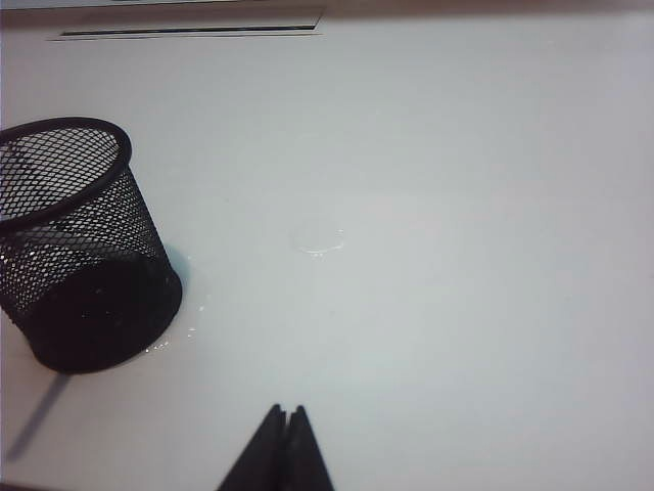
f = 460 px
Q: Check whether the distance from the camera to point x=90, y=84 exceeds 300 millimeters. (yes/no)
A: Yes.
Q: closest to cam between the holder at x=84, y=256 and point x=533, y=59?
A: The holder at x=84, y=256.
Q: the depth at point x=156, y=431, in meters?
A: 0.214 meters.
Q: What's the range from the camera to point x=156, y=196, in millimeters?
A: 350 millimeters.
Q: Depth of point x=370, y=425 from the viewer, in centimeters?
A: 20.9 centimeters.
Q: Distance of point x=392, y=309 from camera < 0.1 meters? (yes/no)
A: No.
